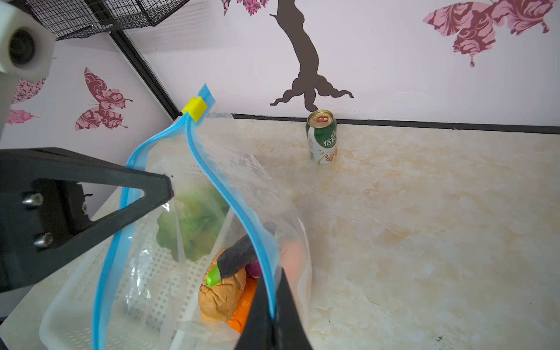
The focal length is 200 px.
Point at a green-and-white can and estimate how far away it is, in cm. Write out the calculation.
Position in the image: (321, 122)
Opposite edges: (320, 110), (321, 164)
Size in the image = √((321 - 320)² + (164 - 110)²) = 54 px
Real size ≈ 11.7 cm
Distance = focal length × real size / size in the image = 200 × 11.7 / 54 = 43.3 cm
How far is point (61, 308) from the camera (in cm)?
32.0
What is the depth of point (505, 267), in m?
0.290
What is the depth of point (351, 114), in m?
0.570
